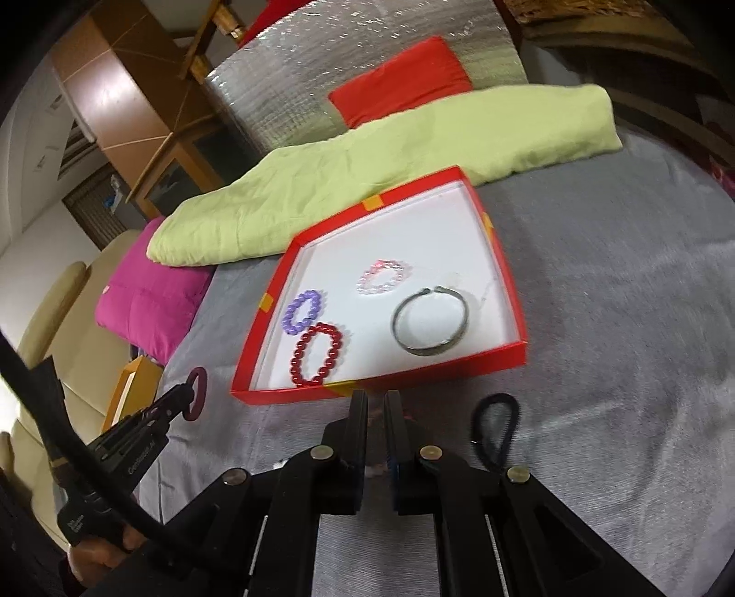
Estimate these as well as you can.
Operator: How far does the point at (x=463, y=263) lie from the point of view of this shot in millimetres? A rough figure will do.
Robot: 239
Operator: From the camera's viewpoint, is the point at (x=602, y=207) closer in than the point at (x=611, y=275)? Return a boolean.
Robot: False
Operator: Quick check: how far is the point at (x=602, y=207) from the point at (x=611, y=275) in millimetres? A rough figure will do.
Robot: 106
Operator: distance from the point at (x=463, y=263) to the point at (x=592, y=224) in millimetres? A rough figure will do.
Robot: 144
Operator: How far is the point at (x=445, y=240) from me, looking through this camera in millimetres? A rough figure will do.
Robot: 268
